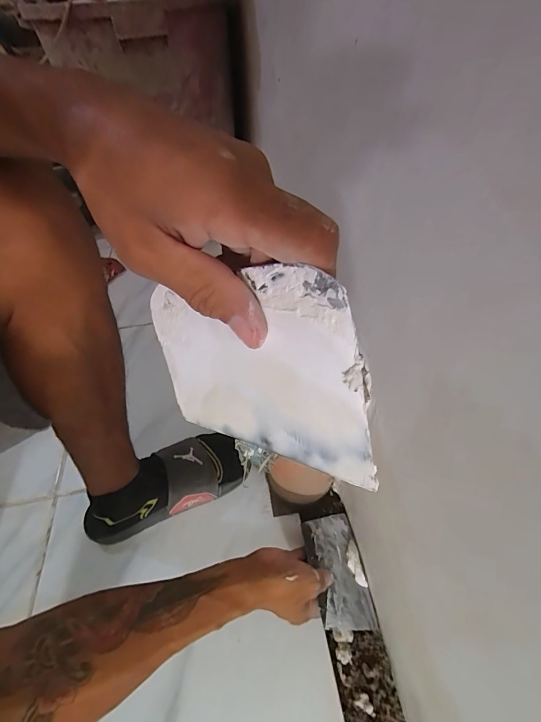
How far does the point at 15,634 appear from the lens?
25.4 centimetres

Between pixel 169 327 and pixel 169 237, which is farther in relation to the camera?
pixel 169 327

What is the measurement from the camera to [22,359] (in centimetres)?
28.9

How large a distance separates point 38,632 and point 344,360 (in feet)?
1.041

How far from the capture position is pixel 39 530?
0.546 meters

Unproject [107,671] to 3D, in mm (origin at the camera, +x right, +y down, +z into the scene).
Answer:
(-123, 234, 258)

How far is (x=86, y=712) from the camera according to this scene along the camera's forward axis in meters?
0.242

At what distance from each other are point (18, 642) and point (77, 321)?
0.793 ft

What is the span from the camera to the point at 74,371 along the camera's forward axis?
305 millimetres

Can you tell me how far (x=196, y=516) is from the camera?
54.6 cm

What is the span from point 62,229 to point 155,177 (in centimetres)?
16.5

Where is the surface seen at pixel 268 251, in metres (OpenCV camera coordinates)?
(-0.001, -0.041, 0.127)

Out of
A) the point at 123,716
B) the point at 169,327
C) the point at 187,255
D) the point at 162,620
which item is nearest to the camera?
the point at 187,255

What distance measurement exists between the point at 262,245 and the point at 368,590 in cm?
51.0

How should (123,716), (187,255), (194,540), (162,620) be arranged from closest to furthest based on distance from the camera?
(187,255) < (162,620) < (123,716) < (194,540)

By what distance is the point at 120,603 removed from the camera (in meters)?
0.298

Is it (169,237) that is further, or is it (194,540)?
(194,540)

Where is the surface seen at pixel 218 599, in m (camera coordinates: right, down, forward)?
(-0.052, 0.238, 0.339)

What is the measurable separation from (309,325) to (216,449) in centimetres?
48.1

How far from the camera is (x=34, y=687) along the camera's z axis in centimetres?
23.1

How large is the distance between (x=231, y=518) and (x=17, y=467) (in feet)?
1.269

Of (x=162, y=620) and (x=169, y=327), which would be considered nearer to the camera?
(x=169, y=327)

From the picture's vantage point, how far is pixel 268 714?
0.397 metres
